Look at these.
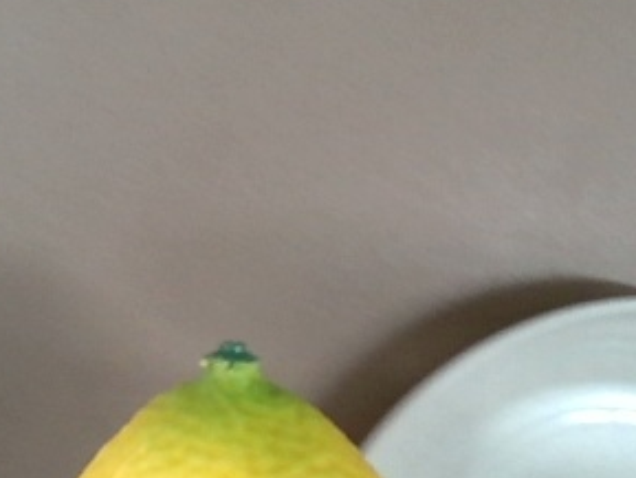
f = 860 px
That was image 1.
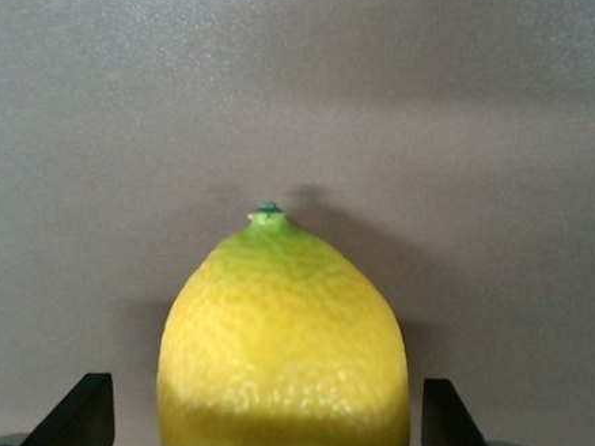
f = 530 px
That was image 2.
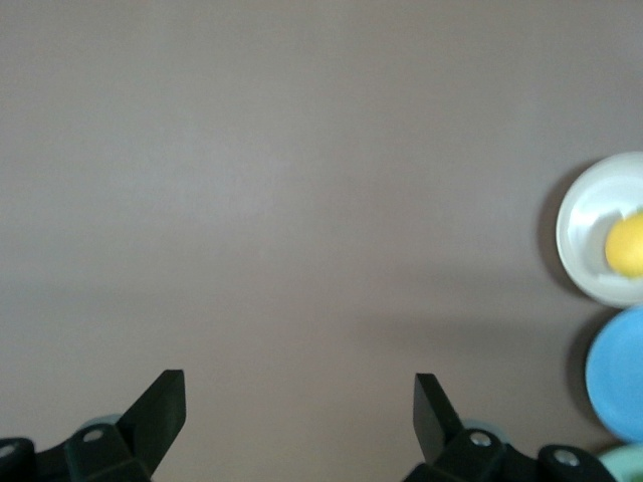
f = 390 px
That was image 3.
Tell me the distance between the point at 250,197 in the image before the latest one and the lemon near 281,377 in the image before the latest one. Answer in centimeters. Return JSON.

{"value_cm": 5.8}

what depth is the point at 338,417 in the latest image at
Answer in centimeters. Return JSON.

{"value_cm": 56.0}

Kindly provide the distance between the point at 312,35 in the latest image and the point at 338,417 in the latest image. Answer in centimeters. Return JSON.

{"value_cm": 53.6}

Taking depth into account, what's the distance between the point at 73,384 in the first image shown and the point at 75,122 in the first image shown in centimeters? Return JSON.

{"value_cm": 7.1}

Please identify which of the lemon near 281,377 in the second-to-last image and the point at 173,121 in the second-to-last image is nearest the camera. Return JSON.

{"value": "lemon near 281,377 in the second-to-last image"}

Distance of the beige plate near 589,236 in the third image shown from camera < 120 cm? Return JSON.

{"value": true}

